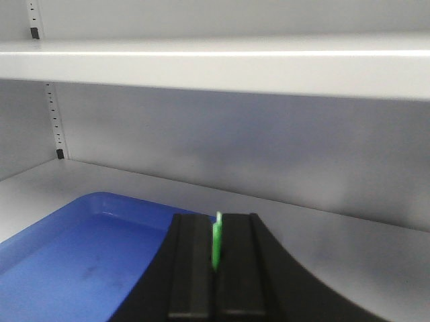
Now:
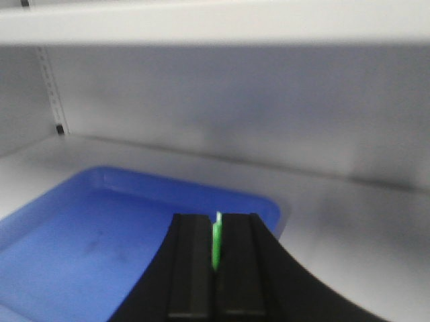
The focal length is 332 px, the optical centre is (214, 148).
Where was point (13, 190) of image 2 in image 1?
[12, 213]
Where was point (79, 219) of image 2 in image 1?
[77, 244]
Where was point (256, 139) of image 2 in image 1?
[251, 170]
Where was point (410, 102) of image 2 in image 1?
[396, 140]
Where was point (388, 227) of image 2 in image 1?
[377, 259]
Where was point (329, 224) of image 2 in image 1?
[320, 255]
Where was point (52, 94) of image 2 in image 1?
[55, 120]
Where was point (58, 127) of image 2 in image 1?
[58, 152]
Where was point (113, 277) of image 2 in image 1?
[109, 303]
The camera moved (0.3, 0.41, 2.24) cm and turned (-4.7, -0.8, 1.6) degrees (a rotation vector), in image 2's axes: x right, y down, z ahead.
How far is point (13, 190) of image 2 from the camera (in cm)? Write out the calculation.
In image 1: (12, 213)
Lens distortion: small
Corrected for the turn = (12, 213) rotated by (4.7, 0.8, -1.6) degrees = (22, 190)
Parallax in x = 22 - 13 = 9 px, too small to triangulate
Depth by eye ~ 56.0 cm
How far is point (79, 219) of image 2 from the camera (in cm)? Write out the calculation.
In image 1: (77, 244)
Lens distortion: small
Corrected for the turn = (77, 244) rotated by (4.7, 0.8, -1.6) degrees = (87, 218)
Parallax in x = 87 - 79 = 8 px, too small to triangulate
Depth by eye ~ 46.6 cm
